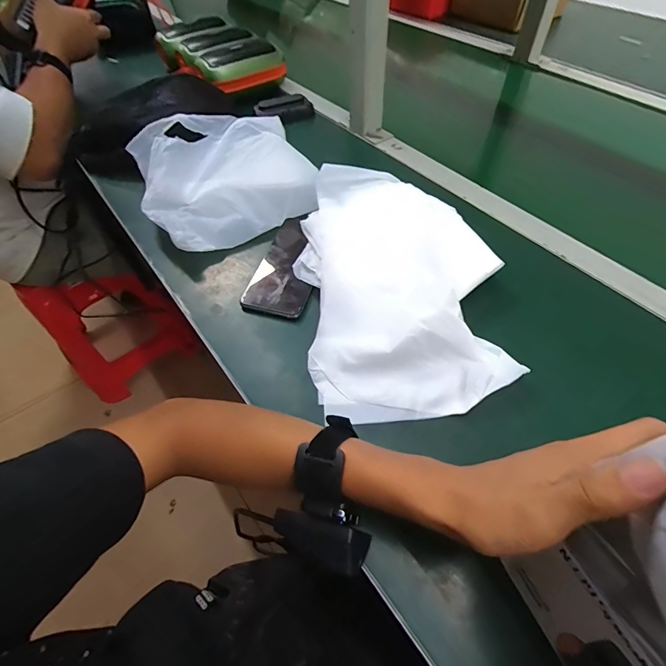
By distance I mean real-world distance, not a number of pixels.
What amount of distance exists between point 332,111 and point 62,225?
0.60m

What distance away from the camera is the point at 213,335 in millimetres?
416

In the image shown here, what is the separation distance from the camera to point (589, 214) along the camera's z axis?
2.312 ft

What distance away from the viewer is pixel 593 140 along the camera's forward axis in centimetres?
67.0

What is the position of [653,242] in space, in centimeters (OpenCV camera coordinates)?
(57.4, -16.1, 66.8)

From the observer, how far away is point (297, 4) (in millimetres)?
1219

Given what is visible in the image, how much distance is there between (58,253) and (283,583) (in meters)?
0.80

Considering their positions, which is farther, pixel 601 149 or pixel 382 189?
pixel 601 149

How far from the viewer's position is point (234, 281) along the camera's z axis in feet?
1.51

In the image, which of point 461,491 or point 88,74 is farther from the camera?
point 88,74

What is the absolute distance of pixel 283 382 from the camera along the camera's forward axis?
378 mm

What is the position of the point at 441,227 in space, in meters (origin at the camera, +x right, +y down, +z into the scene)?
(0.124, -0.121, 0.427)

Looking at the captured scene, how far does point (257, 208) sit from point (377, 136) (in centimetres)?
28.2

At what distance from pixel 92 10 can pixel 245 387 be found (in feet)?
2.94

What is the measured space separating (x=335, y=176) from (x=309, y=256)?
11.1cm

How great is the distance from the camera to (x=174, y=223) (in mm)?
472

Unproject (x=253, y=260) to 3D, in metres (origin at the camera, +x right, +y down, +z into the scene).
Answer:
(-0.101, -0.093, 0.475)

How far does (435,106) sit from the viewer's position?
0.92 metres

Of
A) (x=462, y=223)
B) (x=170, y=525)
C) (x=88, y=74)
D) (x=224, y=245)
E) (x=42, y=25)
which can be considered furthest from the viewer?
(x=170, y=525)

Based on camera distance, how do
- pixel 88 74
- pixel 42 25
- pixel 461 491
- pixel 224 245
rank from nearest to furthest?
pixel 461 491
pixel 224 245
pixel 42 25
pixel 88 74

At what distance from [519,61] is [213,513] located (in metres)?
1.42

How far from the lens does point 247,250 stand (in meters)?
0.49

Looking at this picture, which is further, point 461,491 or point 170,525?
point 170,525
